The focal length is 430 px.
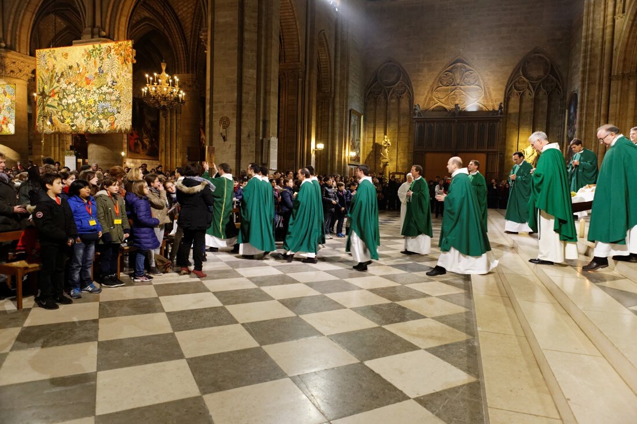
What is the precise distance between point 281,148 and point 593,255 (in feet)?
51.1

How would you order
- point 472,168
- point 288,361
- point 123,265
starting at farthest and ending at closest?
point 472,168 → point 123,265 → point 288,361

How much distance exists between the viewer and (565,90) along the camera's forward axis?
2281 cm

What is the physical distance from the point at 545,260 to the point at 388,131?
21242 mm

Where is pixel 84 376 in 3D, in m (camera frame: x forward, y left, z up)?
(3.08, 1.69, -1.19)

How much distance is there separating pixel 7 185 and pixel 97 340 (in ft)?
9.97

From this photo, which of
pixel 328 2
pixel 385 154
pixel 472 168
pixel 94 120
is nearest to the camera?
pixel 472 168

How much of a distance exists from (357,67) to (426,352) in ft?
78.4

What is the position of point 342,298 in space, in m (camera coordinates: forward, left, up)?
(5.27, -0.30, -1.07)

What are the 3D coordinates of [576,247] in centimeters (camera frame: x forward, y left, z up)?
(559, -338, -46)

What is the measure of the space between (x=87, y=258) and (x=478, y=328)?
178 inches

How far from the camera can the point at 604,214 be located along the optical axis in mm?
5008

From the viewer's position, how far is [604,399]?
2.56m

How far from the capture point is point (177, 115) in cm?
2280

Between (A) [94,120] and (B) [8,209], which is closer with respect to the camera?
(B) [8,209]

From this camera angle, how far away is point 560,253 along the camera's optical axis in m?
5.63

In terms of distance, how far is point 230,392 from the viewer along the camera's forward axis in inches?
115

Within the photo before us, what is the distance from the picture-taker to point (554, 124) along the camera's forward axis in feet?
76.5

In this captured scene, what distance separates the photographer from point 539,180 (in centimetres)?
575

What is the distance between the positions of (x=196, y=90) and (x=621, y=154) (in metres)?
19.9

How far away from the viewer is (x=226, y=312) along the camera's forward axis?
15.2 feet

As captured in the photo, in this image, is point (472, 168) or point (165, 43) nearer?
point (472, 168)

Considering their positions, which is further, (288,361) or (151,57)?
(151,57)
